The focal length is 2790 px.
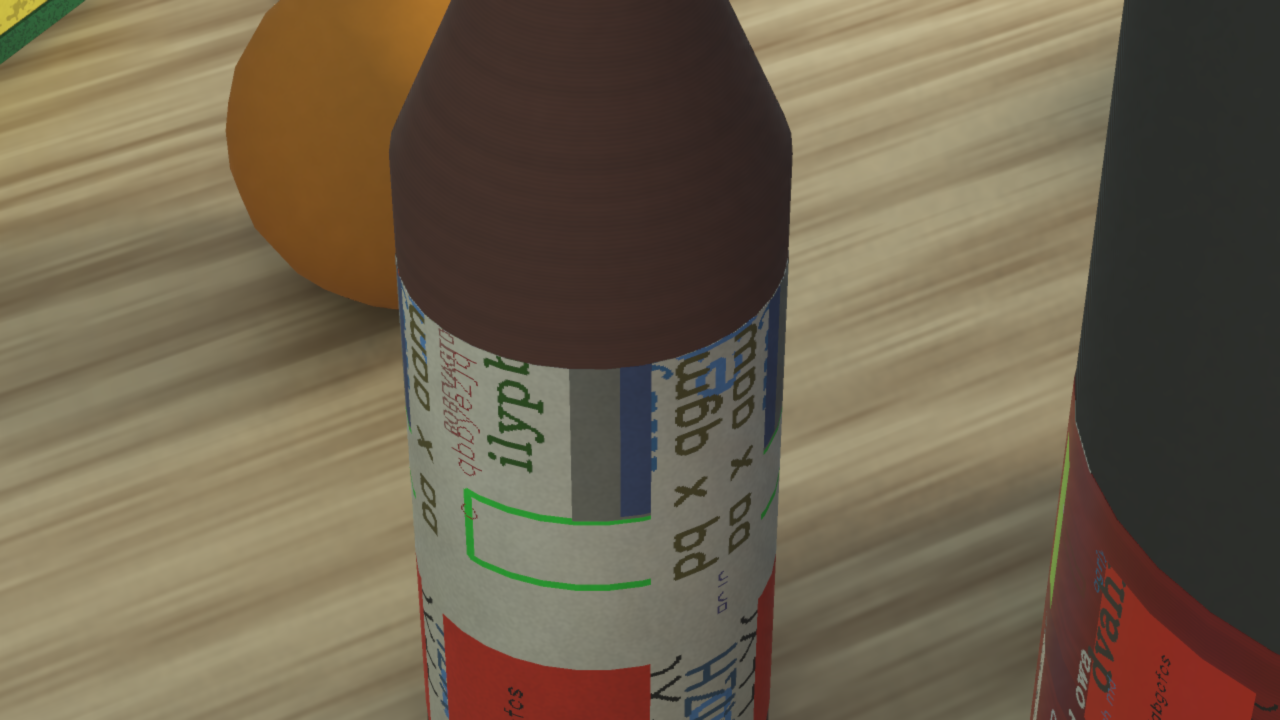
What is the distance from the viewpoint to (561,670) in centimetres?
41.5

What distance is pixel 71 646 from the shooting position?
48.6 centimetres

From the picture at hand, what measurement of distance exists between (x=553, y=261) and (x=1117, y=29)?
304 mm

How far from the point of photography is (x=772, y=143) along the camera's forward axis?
0.38 m

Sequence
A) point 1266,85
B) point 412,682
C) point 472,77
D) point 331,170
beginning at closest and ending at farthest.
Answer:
point 1266,85 → point 472,77 → point 412,682 → point 331,170

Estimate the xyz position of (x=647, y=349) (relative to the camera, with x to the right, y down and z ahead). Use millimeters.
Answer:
(1, -1, 377)

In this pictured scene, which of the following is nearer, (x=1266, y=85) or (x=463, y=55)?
(x=1266, y=85)

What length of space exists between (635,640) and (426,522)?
0.04 meters

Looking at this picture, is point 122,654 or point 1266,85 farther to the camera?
point 122,654

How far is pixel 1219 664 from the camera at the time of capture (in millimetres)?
275

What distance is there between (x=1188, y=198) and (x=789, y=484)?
0.881 ft

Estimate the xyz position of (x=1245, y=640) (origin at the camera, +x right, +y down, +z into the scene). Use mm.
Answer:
(59, 27, 271)

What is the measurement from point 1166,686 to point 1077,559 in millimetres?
19

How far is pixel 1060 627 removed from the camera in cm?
30.7

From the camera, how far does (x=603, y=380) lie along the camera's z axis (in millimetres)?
379

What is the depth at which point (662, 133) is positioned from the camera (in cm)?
36.4

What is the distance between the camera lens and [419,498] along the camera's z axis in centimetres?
41.6

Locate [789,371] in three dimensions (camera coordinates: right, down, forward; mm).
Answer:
(29, 2, 544)

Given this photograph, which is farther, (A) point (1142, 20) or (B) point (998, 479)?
(B) point (998, 479)

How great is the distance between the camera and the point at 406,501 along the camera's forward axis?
51.5cm

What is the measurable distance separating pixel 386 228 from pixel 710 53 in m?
0.16

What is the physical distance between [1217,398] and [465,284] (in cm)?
14.0

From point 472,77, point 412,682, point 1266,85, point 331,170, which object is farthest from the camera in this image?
point 331,170
